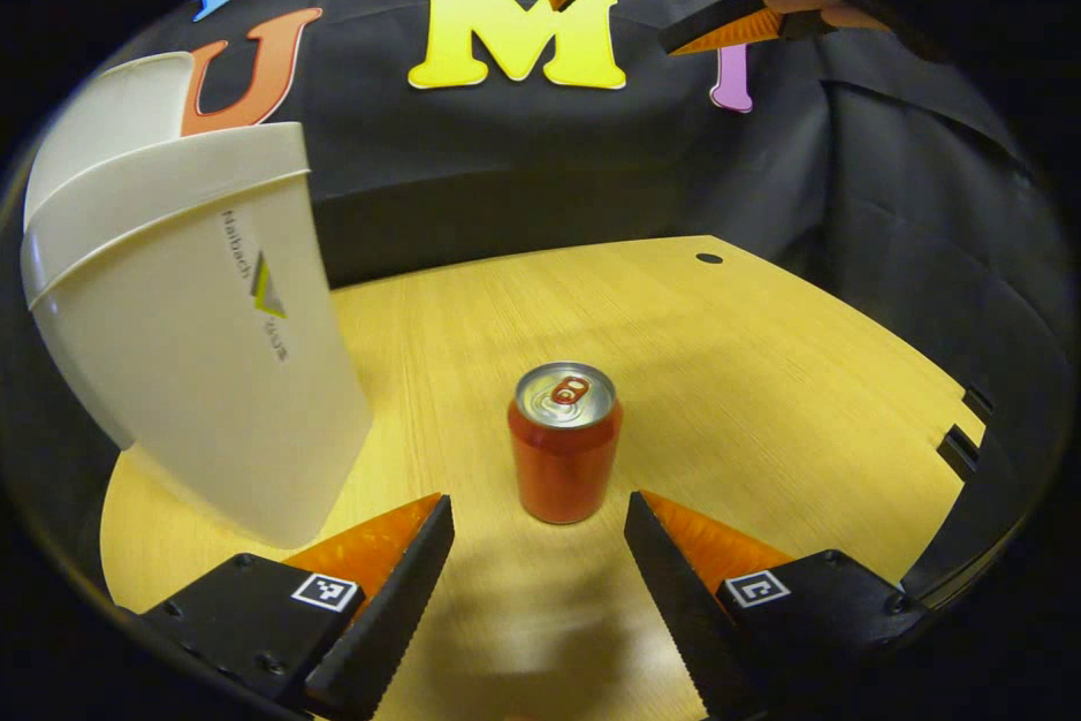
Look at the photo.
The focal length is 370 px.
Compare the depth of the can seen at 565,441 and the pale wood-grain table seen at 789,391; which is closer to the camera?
Closer: the can
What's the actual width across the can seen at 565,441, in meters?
Something like 0.051 m.
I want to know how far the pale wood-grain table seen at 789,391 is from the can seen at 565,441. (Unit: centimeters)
Somewhere around 29.7 cm.
